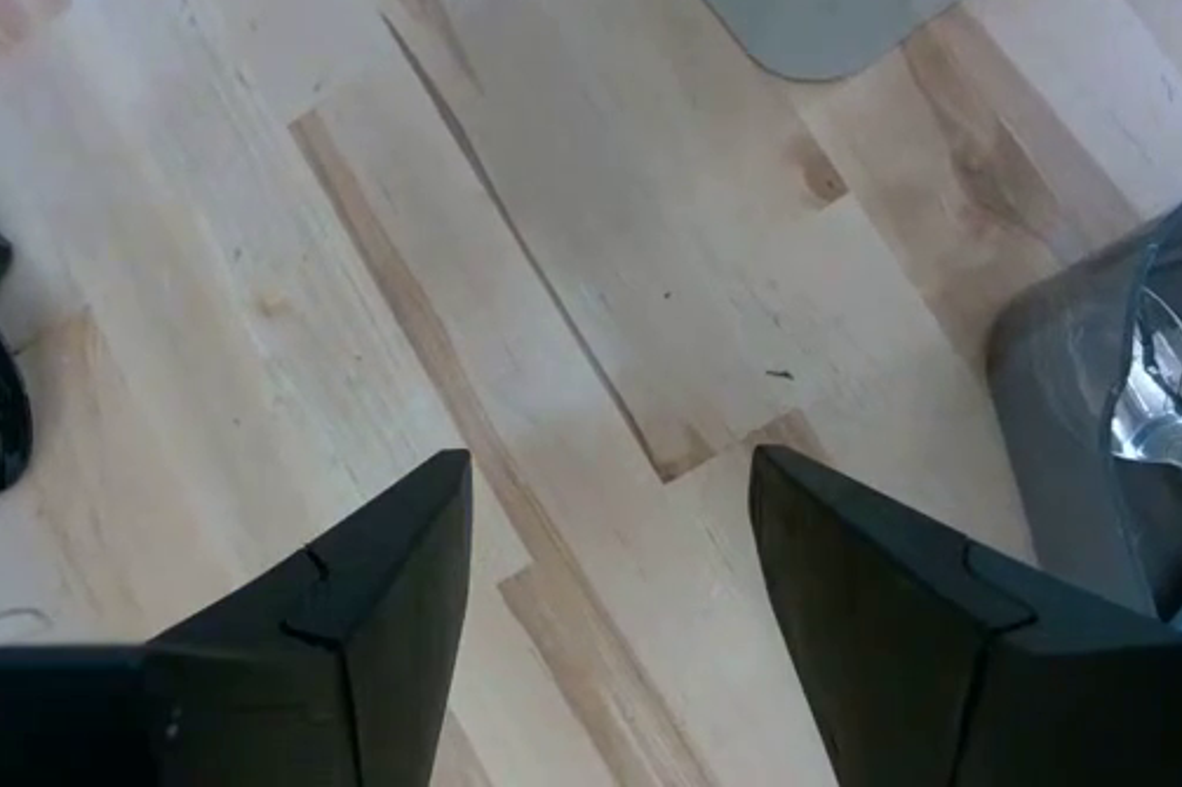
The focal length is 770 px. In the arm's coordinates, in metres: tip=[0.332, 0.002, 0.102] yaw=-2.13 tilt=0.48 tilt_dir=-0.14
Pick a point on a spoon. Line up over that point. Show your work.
Spoon: pixel (1162, 409)
Spot straight below the gripper: (674, 453)
Offset right in the image ≈ 0.117 m
Offset up in the image ≈ 0.012 m
Image right, in the arm's axes = (cos(yaw), sin(yaw)) = (cos(-2.13), sin(-2.13)) = (-0.531, -0.848)
Image up, in the arm's axes = (-sin(yaw), cos(yaw)) = (0.848, -0.531)
Move = offset right × image right + offset up × image up = 0.117 × (-0.531, -0.848) + 0.012 × (0.848, -0.531) = (-0.052, -0.106) m
Target = tip + move = (0.332, 0.002) + (-0.052, -0.106) = (0.280, -0.104) m
Distance to move = √((-0.052)² + (-0.106)²) = 0.118 m
Lined up before moving (within 0.02 m)? 0.118 ≥ 0.02, so no
